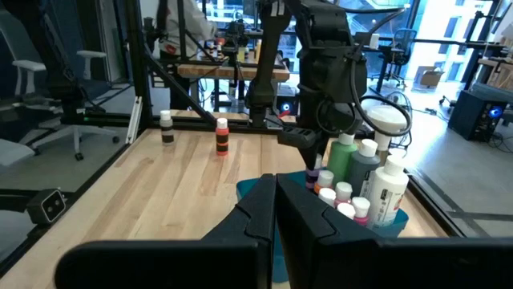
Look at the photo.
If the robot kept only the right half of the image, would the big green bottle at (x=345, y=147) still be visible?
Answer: Yes
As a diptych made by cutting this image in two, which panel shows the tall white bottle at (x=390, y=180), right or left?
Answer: Right
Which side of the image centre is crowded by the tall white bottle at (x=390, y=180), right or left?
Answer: Right
